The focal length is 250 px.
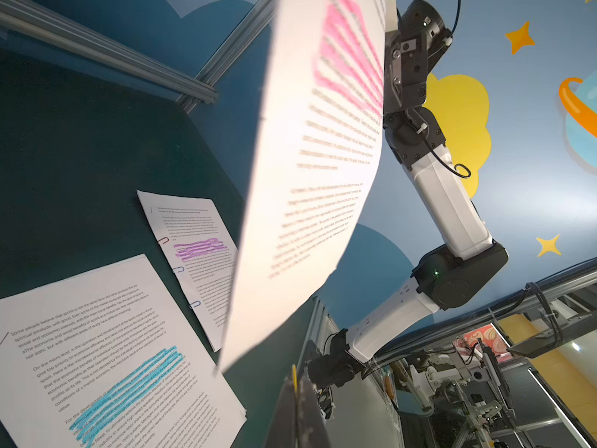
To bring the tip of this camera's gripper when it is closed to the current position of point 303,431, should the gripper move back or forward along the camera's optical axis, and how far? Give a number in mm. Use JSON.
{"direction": "back", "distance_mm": 27}

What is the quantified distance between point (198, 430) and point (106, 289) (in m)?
0.214

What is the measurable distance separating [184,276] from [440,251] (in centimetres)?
46.4

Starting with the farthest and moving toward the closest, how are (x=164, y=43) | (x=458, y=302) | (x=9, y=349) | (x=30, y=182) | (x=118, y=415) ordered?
(x=164, y=43) > (x=458, y=302) > (x=30, y=182) > (x=118, y=415) > (x=9, y=349)

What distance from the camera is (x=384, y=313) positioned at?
1.608 ft

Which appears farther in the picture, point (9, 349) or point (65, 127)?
point (65, 127)

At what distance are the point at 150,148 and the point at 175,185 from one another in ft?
0.284

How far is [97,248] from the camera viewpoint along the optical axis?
0.340 metres

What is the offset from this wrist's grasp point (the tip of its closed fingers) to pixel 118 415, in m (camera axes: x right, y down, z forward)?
(-0.199, 0.141, 0.169)

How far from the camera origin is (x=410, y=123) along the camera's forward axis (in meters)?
0.348

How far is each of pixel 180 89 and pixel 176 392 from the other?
24.59 inches

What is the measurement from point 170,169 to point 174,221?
13.6 cm

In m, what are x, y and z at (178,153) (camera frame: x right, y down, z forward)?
(-0.288, -0.155, 0.614)

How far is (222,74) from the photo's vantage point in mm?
749

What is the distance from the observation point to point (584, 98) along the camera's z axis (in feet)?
1.985

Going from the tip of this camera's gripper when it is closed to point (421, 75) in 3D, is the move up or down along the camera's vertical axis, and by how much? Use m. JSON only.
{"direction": "up", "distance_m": 0.205}

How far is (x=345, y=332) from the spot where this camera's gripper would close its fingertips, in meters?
0.502

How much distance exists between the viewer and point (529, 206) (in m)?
0.673

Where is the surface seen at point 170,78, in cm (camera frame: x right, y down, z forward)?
(-29.5, -31.0, 60.0)

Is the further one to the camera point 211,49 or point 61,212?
point 211,49

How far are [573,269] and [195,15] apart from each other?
3.672 feet

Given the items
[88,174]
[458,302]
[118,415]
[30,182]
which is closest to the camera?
[118,415]

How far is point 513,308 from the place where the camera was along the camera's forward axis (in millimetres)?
702

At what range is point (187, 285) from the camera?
0.431 meters

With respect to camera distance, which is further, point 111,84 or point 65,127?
point 111,84

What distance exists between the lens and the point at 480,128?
0.659m

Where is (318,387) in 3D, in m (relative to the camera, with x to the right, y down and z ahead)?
(0.045, 0.350, 0.549)
